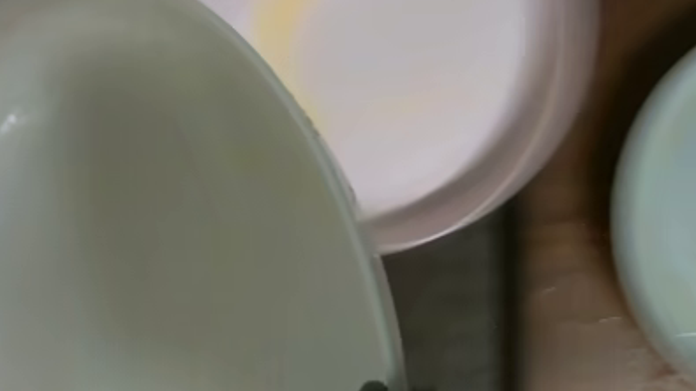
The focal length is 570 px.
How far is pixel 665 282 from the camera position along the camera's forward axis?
0.818ft

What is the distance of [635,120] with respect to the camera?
25.8 centimetres

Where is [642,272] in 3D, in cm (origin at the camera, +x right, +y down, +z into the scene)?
(13.4, 3.5, 25.0)

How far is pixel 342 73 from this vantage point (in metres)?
0.279

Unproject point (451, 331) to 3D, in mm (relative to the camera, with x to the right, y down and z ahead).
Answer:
(50, 65, 268)

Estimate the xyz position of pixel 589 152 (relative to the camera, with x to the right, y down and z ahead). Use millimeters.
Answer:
(114, -20, 260)

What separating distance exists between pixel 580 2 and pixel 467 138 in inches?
3.30

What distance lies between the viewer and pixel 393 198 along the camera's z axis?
0.897ft

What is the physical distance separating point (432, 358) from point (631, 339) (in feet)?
0.307

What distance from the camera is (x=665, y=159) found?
0.251m

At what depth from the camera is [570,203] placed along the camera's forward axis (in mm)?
261

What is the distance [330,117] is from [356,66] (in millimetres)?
28

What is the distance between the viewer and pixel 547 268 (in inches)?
10.32

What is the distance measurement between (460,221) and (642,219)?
83mm

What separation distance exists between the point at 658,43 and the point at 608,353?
0.148m

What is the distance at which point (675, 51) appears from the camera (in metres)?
0.255

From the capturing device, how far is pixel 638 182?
252 millimetres

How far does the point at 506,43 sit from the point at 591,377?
16.3 centimetres
